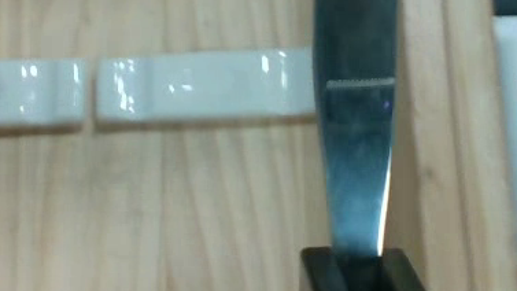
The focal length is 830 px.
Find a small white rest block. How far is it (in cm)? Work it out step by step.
Location: (246, 84)
Edges: (202, 53), (206, 121)
Apparent span = sqrt((206 - 202)^2 + (121 - 53)^2) = 68 px
Physical span: about 3.4 cm
Distance from the camera = focal length * physical span / apparent span = 830 * 3.4 / 68 = 41.5 cm
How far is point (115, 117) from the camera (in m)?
0.40
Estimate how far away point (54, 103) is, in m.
0.40
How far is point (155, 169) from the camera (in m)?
0.40
